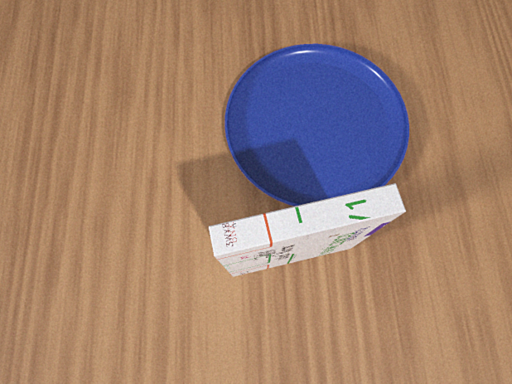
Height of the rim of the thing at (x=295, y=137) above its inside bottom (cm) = 0.9
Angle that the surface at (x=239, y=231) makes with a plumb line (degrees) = 90
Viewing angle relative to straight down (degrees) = 17
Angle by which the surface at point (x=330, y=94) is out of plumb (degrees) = 90
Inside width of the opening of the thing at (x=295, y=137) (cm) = 15.9
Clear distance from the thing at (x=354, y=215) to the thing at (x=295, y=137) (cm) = 1.7
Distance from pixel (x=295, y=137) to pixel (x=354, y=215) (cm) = 16.0
